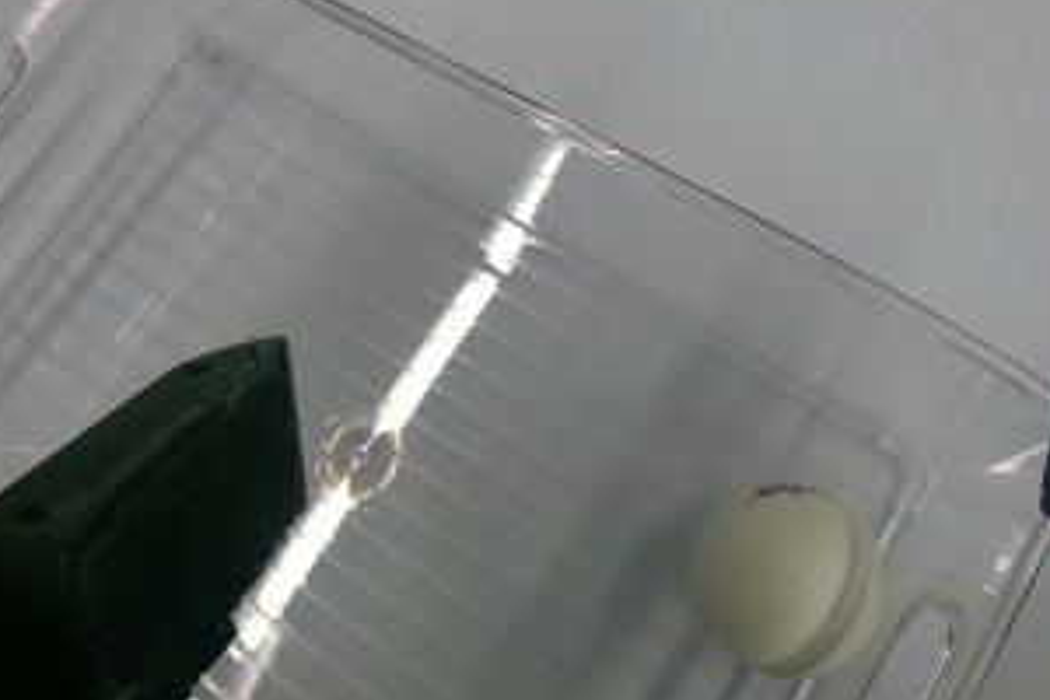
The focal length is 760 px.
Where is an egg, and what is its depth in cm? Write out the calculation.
Pixel: (789, 568)
Edge pixels: (708, 624), (871, 542)
Size in pixels = sqrt((871 - 708)^2 + (624 - 542)^2) = 182 px
True size: about 3.7 cm
Distance = focal length * true size / size in pixels = 760 * 3.7 / 182 = 15.5 cm
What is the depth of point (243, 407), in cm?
7.4
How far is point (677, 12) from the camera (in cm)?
22.5
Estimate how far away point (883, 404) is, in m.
0.194
